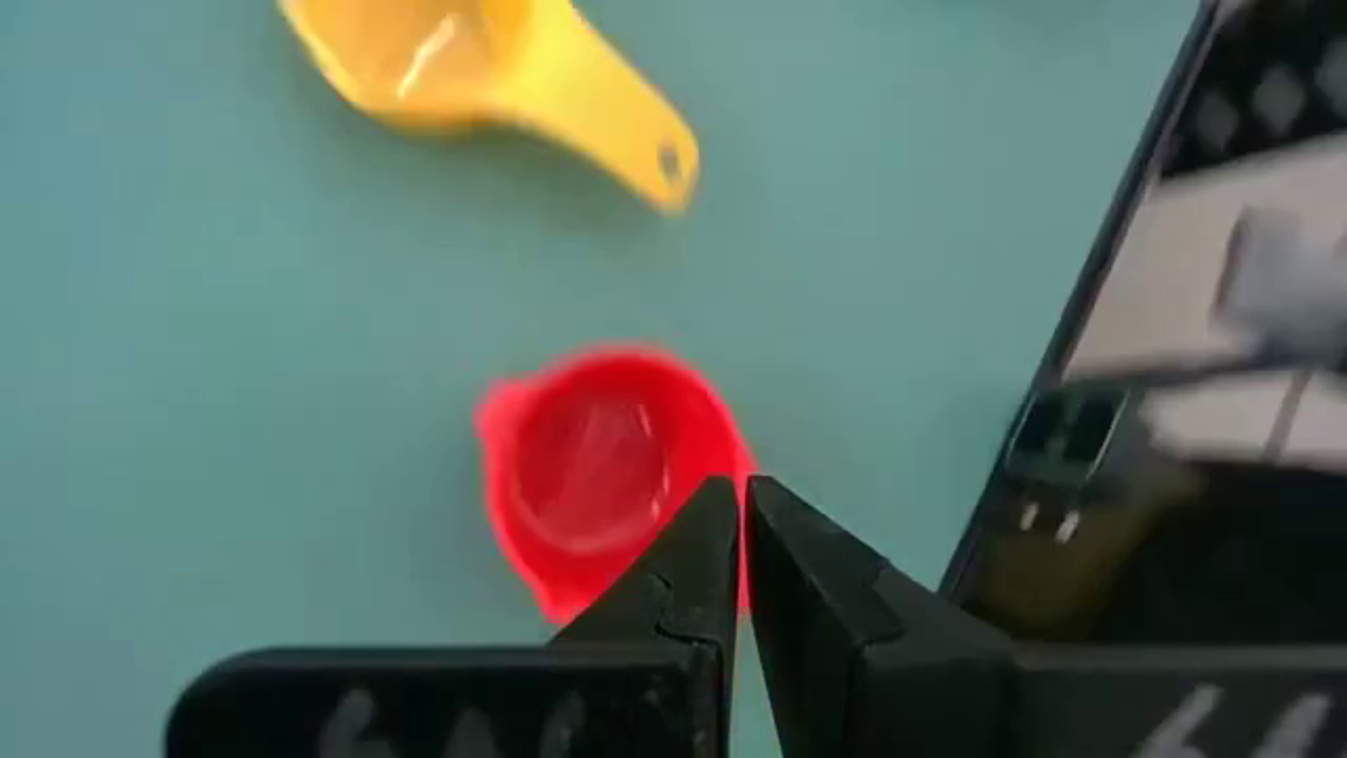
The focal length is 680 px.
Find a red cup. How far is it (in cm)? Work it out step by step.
Position in the image: (607, 468)
Endpoints: (495, 531), (695, 371)
Size in pixels = √((695 - 495)² + (531 - 371)²) = 256 px
Actual size ≈ 8.5 cm
Depth = focal length × actual size / size in pixels = 680 × 8.5 / 256 = 22.6 cm
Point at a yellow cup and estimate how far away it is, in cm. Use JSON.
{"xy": [487, 74], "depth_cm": 20.2}
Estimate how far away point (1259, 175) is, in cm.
41.2
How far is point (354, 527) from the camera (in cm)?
21.5
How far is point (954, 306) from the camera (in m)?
0.307
